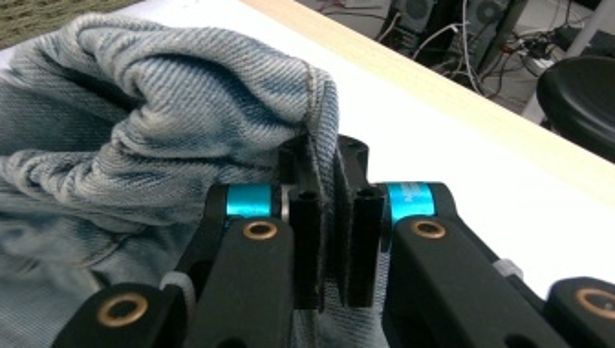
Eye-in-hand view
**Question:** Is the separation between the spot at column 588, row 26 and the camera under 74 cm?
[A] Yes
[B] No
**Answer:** B

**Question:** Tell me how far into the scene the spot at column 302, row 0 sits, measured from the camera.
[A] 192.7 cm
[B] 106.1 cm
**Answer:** A

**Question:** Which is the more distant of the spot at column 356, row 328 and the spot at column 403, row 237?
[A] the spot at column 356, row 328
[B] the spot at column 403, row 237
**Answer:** A

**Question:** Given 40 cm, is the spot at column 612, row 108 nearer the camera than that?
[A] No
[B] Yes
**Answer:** A

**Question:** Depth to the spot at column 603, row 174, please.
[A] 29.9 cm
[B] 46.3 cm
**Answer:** A

